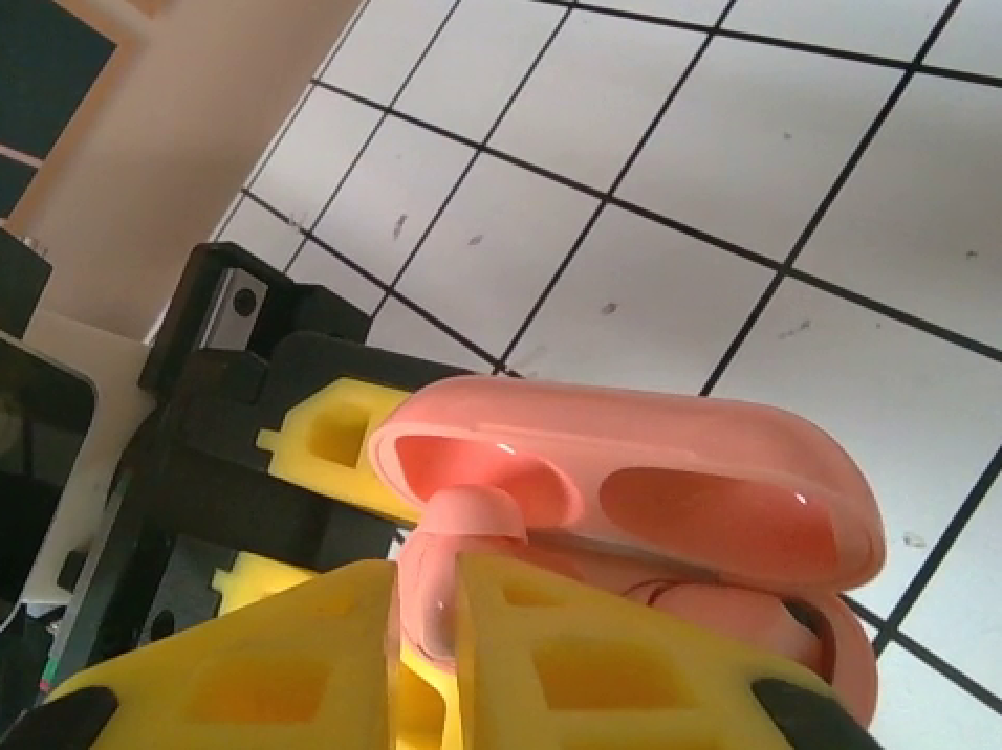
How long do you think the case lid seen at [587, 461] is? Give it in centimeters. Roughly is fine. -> around 6 cm
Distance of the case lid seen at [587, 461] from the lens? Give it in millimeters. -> around 95 mm
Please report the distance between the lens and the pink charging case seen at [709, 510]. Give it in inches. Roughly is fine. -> around 4 in
